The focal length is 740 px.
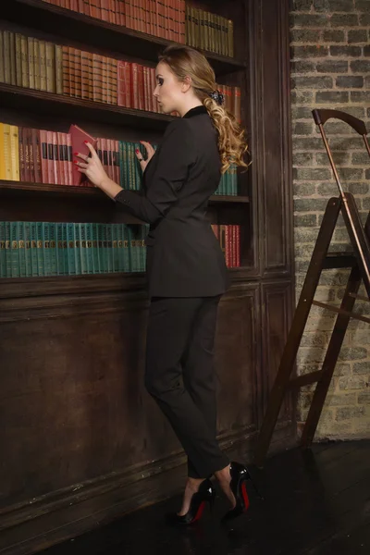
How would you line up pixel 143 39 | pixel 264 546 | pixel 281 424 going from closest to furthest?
pixel 264 546, pixel 143 39, pixel 281 424

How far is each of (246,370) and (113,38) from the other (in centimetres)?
168

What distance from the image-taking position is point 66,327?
281 cm

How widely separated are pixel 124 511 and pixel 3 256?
112 centimetres

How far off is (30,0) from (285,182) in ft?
5.43

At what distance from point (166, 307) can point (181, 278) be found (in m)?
0.12

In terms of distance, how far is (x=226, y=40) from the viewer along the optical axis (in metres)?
3.70

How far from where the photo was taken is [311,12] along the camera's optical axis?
3.90 metres

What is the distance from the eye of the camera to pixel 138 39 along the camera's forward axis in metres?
3.20

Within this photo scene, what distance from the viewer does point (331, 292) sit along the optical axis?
392cm

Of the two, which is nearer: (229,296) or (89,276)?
(89,276)

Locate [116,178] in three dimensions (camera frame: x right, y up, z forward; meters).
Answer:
(-0.29, 0.42, 3.12)

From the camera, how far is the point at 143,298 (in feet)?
10.2

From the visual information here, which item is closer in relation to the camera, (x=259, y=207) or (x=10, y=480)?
(x=10, y=480)

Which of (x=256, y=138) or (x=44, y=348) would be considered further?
(x=256, y=138)

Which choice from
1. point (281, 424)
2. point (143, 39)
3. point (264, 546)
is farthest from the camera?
point (281, 424)

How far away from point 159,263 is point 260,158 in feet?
4.55

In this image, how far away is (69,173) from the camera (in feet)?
9.67

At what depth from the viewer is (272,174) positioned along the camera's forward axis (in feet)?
12.5

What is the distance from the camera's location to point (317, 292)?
3918 mm

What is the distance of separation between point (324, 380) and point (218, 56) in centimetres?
169

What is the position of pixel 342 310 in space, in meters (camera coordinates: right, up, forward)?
(0.74, -0.15, 3.44)

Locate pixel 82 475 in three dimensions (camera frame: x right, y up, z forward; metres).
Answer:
(-0.39, -0.77, 2.84)
